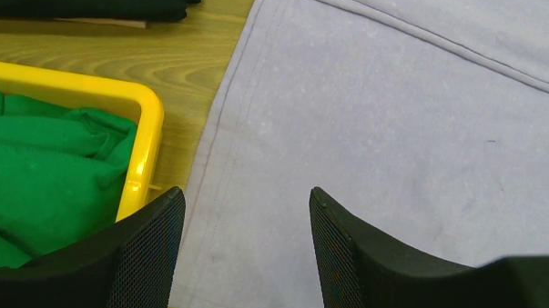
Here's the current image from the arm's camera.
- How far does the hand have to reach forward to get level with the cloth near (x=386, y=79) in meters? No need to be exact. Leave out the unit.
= 0.15
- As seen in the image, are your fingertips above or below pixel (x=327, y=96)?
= below
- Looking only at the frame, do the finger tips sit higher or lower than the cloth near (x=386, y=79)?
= lower
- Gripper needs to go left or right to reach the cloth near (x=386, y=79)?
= right
